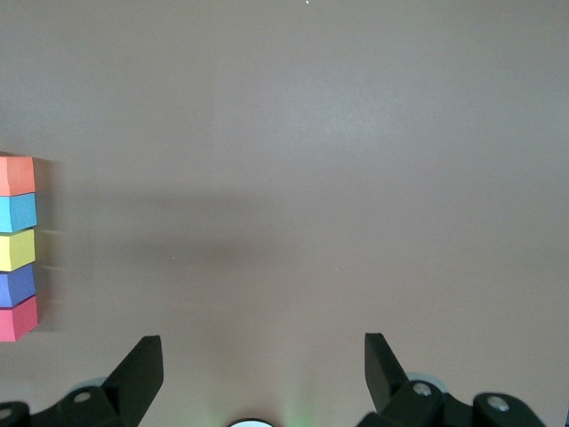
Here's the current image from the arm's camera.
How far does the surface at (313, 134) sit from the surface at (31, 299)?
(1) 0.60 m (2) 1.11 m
(1) 0.60 m
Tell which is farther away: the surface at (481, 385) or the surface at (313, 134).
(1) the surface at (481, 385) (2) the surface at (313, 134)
(1) the surface at (481, 385)
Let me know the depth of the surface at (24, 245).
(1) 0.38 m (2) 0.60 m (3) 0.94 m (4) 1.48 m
(2) 0.60 m
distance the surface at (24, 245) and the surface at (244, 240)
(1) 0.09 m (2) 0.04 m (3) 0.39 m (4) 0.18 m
(3) 0.39 m
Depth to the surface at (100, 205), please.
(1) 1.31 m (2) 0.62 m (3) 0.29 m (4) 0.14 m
(2) 0.62 m
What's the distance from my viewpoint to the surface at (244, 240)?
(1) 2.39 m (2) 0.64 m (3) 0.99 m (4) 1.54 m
(2) 0.64 m
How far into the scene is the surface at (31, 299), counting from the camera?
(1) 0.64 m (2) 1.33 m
(1) 0.64 m
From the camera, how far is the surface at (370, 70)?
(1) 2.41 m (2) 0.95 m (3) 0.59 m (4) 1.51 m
(3) 0.59 m
